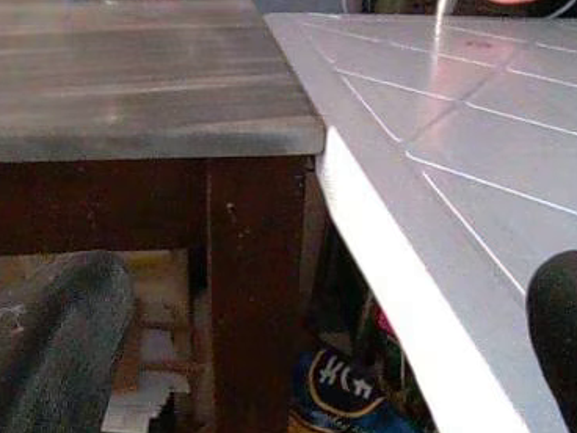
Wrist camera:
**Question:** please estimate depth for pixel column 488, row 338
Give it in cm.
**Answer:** About 20.0 cm.

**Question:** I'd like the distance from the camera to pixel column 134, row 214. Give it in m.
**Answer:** It's 0.381 m away.

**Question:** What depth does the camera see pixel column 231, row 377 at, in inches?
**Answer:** Around 18.2 in.

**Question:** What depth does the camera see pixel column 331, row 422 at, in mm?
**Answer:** About 815 mm.

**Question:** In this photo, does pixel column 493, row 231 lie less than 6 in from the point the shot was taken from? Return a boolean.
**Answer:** false

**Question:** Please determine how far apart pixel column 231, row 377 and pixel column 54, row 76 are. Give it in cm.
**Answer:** The distance is about 24.0 cm.

